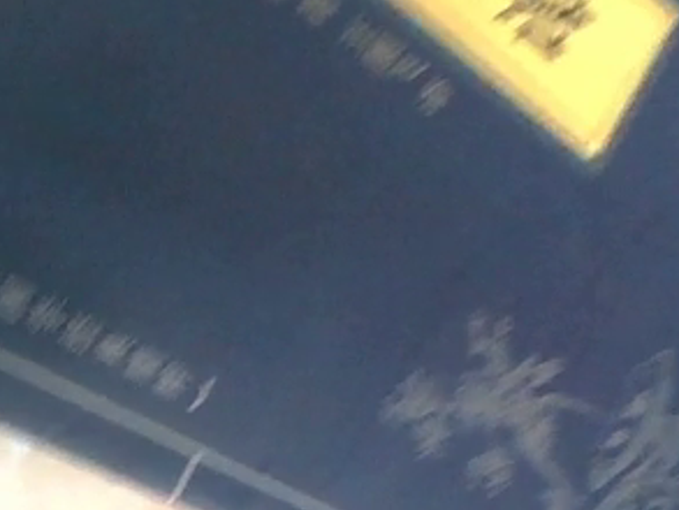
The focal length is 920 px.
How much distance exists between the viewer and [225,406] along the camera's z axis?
0.468ft

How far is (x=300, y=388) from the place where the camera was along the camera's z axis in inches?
5.81

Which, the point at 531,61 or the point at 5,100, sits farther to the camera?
the point at 531,61

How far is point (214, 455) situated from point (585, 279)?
0.075m

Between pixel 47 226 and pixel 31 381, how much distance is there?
0.022m

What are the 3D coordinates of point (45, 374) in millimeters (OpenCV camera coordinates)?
(-42, 17, 131)

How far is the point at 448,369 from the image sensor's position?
15.9 centimetres

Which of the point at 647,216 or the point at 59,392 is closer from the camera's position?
the point at 59,392

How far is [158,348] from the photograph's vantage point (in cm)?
13.8

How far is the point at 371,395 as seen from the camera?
0.153 m

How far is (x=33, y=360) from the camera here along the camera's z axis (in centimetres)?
13.0

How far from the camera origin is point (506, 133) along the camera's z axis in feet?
0.518

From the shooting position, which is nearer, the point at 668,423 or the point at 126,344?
the point at 126,344

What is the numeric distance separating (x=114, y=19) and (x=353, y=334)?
0.060 meters

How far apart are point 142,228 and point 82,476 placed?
1.62 inches

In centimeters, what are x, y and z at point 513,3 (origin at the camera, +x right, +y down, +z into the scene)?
(2.9, -4.1, 15.6)

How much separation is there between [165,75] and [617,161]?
82 mm

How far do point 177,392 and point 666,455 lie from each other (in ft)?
0.338

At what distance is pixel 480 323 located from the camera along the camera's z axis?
161mm

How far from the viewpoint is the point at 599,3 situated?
16.2 cm

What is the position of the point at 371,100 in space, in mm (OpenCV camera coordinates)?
(5, -24, 148)
